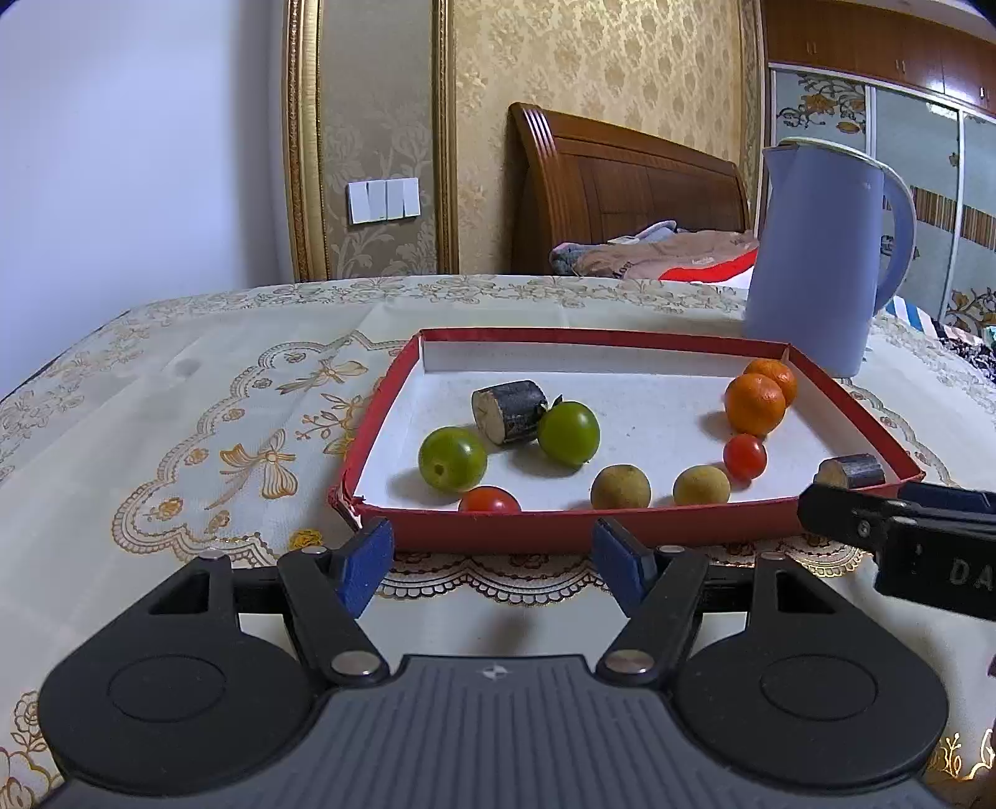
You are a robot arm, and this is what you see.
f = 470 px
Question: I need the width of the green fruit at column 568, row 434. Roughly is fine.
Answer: 4 cm

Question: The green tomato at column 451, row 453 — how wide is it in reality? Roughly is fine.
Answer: 3 cm

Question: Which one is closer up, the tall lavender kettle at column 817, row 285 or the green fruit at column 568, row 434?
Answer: the green fruit

